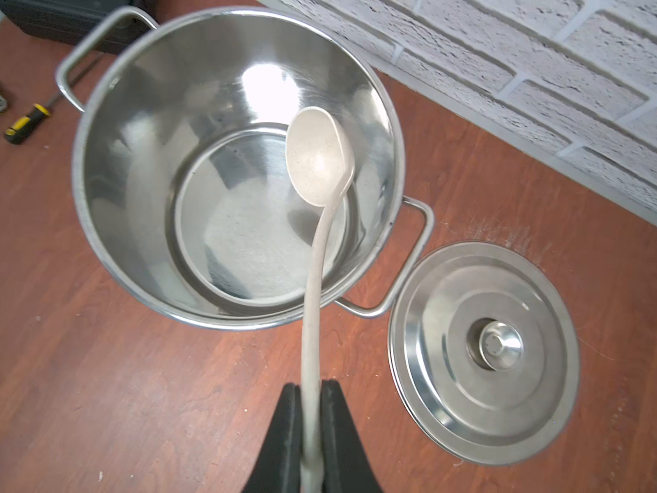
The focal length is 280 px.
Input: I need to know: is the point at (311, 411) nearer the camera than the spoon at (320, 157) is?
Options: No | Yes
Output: Yes
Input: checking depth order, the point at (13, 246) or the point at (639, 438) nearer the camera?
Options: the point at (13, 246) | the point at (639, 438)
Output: the point at (13, 246)
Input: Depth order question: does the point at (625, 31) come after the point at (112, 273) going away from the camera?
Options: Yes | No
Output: Yes
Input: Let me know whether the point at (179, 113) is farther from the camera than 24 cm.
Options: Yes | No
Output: Yes
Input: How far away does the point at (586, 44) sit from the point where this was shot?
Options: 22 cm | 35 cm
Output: 35 cm
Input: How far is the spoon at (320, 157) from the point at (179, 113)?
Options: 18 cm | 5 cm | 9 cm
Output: 18 cm
